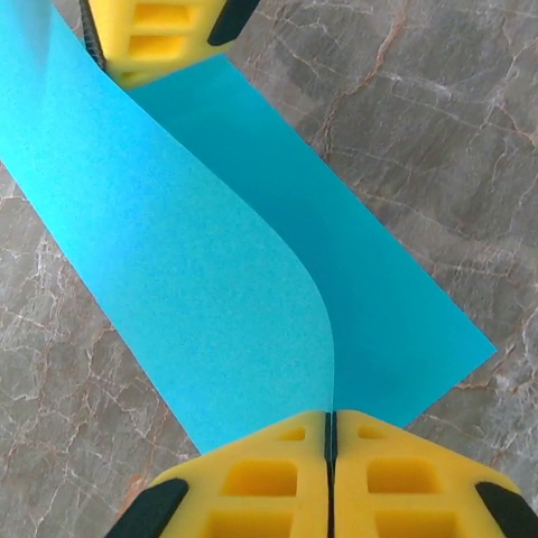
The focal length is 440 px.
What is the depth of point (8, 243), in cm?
18.1
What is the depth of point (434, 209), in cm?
12.8
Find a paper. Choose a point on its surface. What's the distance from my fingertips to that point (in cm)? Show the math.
Where the fingertips would meet: at (330, 433), depth ~ 9.4 cm
Paper: at (265, 302), depth ~ 13.7 cm
Ahead = object depth - fingertip depth = 13.7 - 9.4 = 4.3 cm
Right of the fingertips ~ -2.0 cm
Down from the fingertips ~ -2.5 cm
Straight-line distance = sqrt(ahead**2 + right**2 + down**2) = sqrt(4.3**2 + (-2.0)**2 + (-2.5)**2) = 5.4 cm
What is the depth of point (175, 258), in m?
0.144
